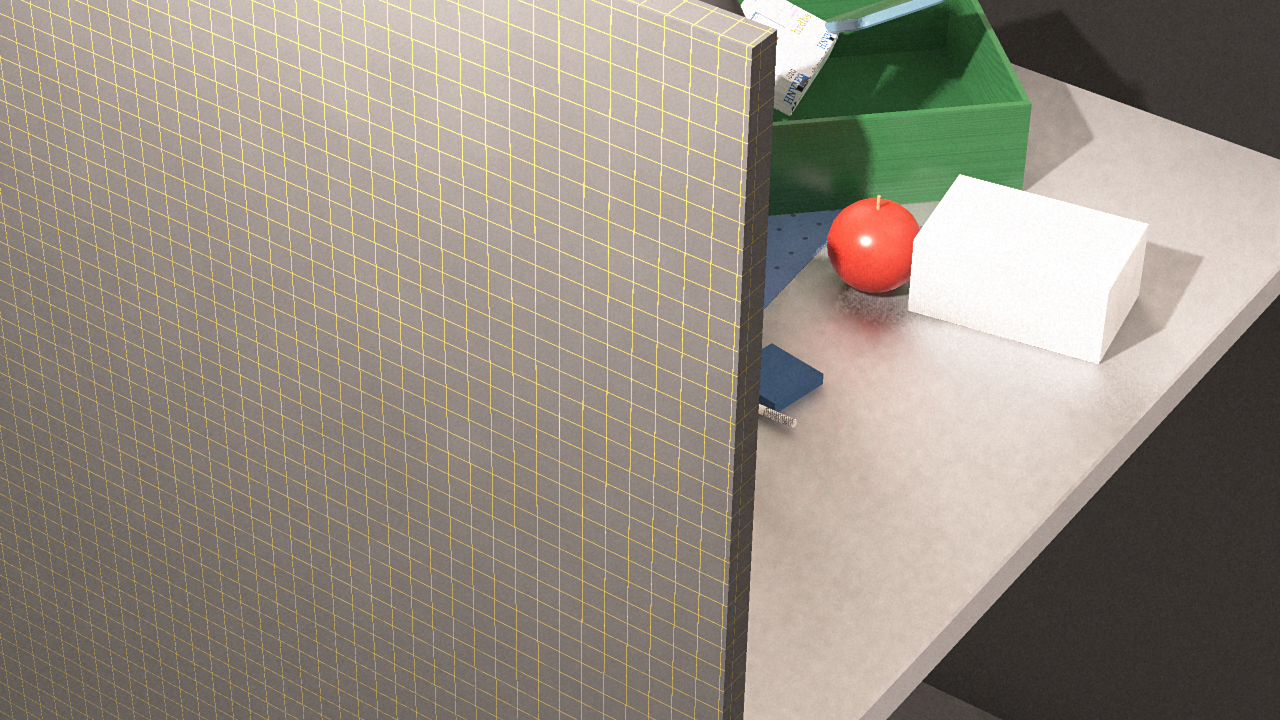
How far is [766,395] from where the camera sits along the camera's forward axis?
6.353 feet

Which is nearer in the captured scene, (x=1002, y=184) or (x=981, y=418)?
(x=981, y=418)

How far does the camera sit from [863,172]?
2.105 meters

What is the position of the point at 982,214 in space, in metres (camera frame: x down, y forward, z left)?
(-0.097, 2.014, -0.229)

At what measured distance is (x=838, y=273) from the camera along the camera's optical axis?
2.028 m

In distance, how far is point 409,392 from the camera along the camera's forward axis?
1.542 meters

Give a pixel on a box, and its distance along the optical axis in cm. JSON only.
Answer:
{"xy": [1027, 268], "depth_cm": 196.5}

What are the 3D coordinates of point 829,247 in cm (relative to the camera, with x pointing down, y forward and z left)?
(-7.6, 202.7, -12.8)

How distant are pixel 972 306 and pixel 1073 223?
88 mm

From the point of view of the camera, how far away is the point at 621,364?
1435 millimetres

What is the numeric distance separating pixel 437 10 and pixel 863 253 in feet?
2.193

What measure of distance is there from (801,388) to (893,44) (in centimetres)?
43.3

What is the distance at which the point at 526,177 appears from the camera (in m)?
1.409

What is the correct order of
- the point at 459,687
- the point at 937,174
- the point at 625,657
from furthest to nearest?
1. the point at 937,174
2. the point at 459,687
3. the point at 625,657

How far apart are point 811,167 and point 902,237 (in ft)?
0.381

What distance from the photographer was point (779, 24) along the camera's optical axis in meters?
2.146

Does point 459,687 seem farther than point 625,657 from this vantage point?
Yes

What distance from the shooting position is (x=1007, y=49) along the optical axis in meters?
2.543
